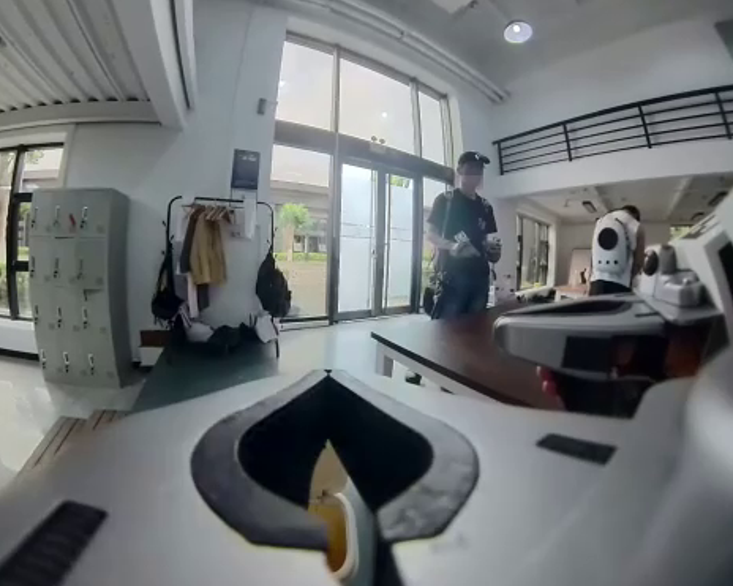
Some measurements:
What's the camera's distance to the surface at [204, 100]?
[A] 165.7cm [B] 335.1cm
A
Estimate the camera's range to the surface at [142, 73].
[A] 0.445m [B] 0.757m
B
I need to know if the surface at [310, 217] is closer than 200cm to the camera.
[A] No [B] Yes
A
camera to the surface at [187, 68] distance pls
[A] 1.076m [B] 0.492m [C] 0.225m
A
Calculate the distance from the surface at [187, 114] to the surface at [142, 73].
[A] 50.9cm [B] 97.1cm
B
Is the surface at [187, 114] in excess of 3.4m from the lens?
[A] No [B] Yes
A
